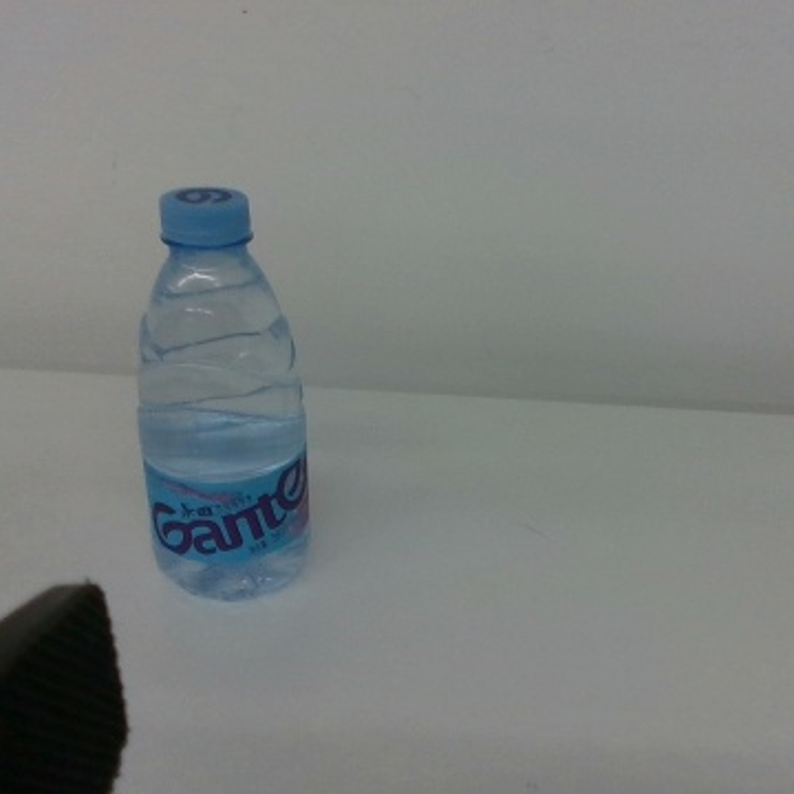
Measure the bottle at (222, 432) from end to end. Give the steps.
Physical size ≈ 17.1 cm
Edges: (213, 187), (229, 599)
Apparent size = √((229 - 213)² + (599 - 187)²) = 412 px
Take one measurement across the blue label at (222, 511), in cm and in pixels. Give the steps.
Physical size ≈ 6.5 cm
Edges: (151, 516), (307, 507)
Apparent size = √((307 - 151)² + (516 - 507)²) = 156 px
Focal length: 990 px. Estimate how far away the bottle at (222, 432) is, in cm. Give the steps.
Distance = focal length · physical size / apparent size = 990 · 17.1 / 412 = 41.1 cm
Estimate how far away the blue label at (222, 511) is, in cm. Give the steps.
Distance = focal length · physical size / apparent size = 990 · 6.5 / 156 = 41.2 cm
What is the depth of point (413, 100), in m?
0.579
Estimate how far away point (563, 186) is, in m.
0.599
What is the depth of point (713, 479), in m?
0.540
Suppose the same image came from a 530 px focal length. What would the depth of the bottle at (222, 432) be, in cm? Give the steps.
Distance = focal length · physical size / apparent size = 530 · 17.1 / 412 = 22.0 cm
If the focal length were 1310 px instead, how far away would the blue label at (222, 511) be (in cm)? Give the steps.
Distance = focal length · physical size / apparent size = 1310 · 6.5 / 156 = 54.6 cm
